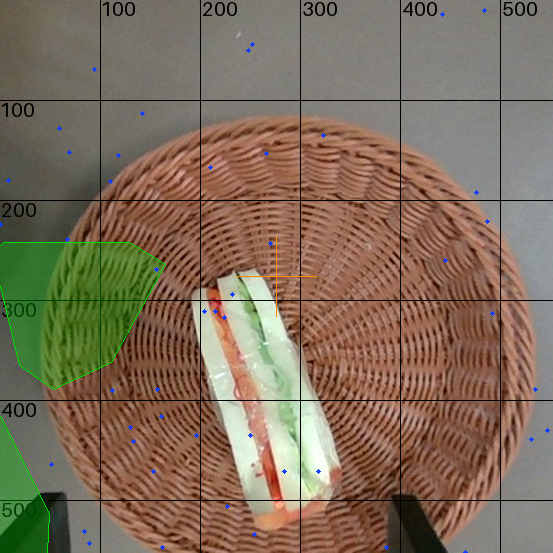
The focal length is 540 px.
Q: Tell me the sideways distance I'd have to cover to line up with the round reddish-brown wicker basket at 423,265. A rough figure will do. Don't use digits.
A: Right: eleven centimetres.
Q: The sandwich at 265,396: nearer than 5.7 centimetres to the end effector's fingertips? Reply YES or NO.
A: NO.
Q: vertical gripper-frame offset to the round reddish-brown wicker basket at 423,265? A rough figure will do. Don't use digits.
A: Up: six centimetres.
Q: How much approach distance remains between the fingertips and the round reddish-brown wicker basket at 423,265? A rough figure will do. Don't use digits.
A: Nineteen centimetres.
